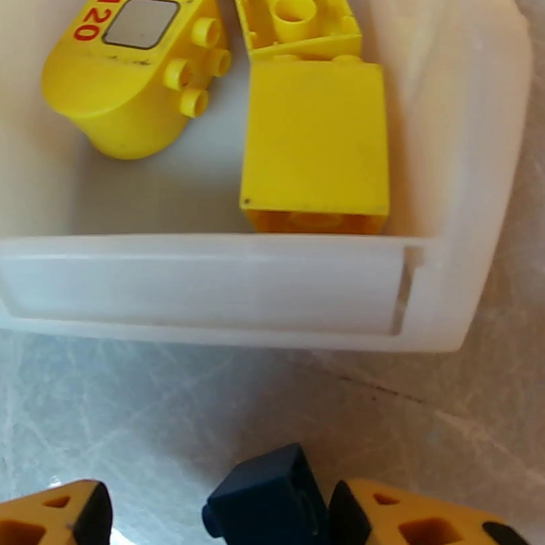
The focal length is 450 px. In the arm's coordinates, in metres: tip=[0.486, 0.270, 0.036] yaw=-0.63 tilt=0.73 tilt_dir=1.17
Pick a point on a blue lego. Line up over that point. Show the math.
Blue lego: at (268, 508)
Spot straight below the gripper: (219, 488)
Error right in the picture ≈ 0.011 m
Error up in the picture ≈ -0.003 m
Picture right, in the arm's axes = (cos(yaw), sin(yaw)) = (cos(-0.63), sin(-0.63)) = (0.808, -0.589)
Picture up, in the arm's axes = (-sin(yaw), cos(yaw)) = (0.589, 0.808)
Move = error right × picture right + error up × picture up = 0.011 × (0.808, -0.589) + (-0.003) × (0.589, 0.808) = (0.007, -0.009) m
Target = tip + move = (0.486, 0.270) + (0.007, -0.009) = (0.493, 0.261) m
Distance to move = √(0.007² + (-0.009)²) = 0.011 m
Lined up before moving (within 0.02 m)? 0.011 < 0.02, so yes
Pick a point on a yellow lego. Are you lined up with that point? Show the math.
Yellow lego: at (132, 69)
Spot straight below the gripper: (219, 488)
Error right in the picture ≈ -0.020 m
Error up in the picture ≈ 0.103 m
Picture right, in the arm's axes = (cos(yaw), sin(yaw)) = (cos(-0.63), sin(-0.63)) = (0.808, -0.589)
Picture up, in the arm's axes = (-sin(yaw), cos(yaw)) = (0.589, 0.808)
Move = error right × picture right + error up × picture up = -0.020 × (0.808, -0.589) + 0.103 × (0.589, 0.808) = (0.045, 0.095) m
Target = tip + move = (0.486, 0.270) + (0.045, 0.095) = (0.531, 0.365) m
Distance to move = √(0.045² + 0.095²) = 0.105 m
Lined up (within 0.02 m)? 0.105 ≥ 0.02, so no
